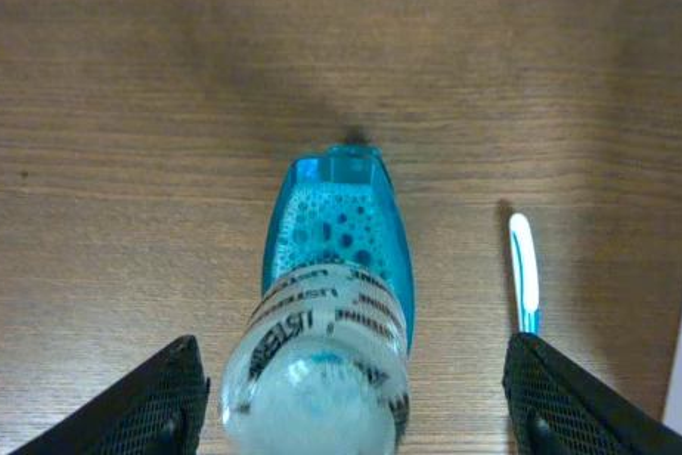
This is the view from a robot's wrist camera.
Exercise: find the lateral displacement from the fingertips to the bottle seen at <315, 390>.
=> 0.7 centimeters left.
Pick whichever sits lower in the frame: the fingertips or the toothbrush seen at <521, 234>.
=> The fingertips.
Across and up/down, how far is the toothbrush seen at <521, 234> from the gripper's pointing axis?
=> 8.2 centimeters right; 5.4 centimeters down.
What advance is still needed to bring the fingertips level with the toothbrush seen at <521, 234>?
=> 13.6 centimeters.
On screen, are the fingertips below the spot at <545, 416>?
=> No.
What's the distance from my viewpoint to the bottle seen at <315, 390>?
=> 8.1 centimeters.
